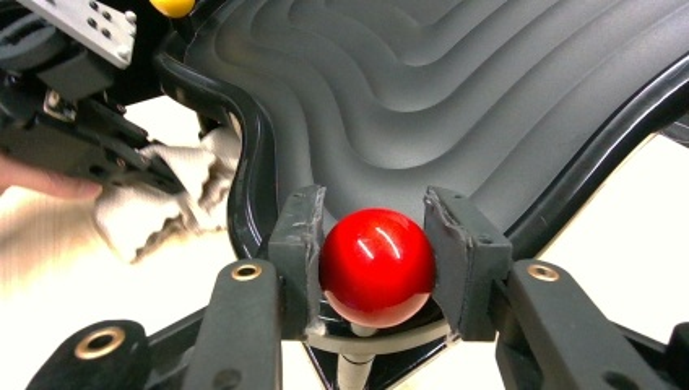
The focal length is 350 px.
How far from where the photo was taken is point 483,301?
0.243 ft

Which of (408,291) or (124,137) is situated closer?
(408,291)

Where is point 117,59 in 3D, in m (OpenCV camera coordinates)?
(-0.116, -0.069, 0.179)

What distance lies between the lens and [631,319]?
0.761ft

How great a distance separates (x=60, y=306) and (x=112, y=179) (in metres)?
0.087

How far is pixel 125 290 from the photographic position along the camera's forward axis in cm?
23.3

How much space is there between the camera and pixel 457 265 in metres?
0.078

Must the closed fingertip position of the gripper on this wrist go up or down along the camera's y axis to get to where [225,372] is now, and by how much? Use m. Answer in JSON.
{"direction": "down", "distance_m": 0.017}

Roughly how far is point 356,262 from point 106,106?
0.794ft

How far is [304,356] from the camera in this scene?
20.9 cm

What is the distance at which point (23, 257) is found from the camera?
9.66 inches

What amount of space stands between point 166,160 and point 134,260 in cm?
7.5

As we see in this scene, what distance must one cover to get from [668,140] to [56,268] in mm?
560

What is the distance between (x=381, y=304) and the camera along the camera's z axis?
0.279ft

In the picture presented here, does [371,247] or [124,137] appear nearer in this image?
[371,247]

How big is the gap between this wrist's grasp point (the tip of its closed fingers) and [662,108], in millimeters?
103

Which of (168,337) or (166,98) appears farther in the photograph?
(166,98)

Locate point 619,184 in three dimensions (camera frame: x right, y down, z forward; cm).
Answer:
(25.0, -0.9, 31.8)

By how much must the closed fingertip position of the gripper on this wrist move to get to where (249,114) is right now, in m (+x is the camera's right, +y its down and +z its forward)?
(-0.056, -0.047, 0.065)

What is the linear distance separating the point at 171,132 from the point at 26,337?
198 millimetres

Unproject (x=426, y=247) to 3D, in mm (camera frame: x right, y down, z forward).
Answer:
(21, 14, 91)

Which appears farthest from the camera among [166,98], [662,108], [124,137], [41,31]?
[166,98]

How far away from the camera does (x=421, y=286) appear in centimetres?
8.8

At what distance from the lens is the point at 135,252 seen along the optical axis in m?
0.249

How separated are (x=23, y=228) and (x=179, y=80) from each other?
0.586 ft

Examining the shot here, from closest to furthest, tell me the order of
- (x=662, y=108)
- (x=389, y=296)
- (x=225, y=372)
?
(x=225, y=372) < (x=389, y=296) < (x=662, y=108)

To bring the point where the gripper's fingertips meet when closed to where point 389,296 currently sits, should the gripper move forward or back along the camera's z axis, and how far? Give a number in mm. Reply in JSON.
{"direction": "back", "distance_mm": 28}
